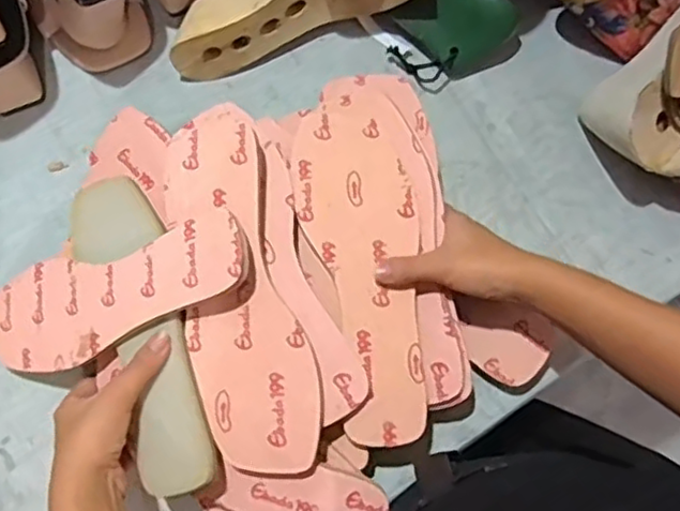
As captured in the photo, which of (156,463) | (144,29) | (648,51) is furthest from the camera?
(144,29)

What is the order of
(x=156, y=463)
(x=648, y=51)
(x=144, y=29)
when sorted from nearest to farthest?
(x=156, y=463), (x=648, y=51), (x=144, y=29)

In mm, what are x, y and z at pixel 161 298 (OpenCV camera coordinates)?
(-122, 29, 474)

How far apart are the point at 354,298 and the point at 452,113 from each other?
21.7 cm

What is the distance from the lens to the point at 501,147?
61.2 cm

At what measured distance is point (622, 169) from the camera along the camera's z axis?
1.981 ft

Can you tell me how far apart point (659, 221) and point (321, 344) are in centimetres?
31.4

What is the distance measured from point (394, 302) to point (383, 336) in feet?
0.084

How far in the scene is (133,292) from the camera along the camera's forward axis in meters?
0.485

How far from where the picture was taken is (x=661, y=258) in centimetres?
58.3

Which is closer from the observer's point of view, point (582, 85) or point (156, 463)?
point (156, 463)

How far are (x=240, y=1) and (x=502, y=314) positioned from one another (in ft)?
1.102

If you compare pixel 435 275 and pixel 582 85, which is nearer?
pixel 435 275

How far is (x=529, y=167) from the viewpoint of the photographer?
23.95 inches

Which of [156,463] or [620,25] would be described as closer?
[156,463]

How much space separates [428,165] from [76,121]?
321mm

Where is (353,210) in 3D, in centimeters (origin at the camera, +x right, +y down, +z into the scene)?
(1.0, -3.4, 51.3)

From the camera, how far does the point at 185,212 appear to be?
0.496m

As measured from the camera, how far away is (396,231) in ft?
1.673

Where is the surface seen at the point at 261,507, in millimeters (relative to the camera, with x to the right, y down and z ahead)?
(-54, 173, 485)

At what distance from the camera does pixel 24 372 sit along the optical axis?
0.531 meters

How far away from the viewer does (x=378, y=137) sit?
529 mm

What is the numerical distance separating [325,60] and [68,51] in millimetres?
234
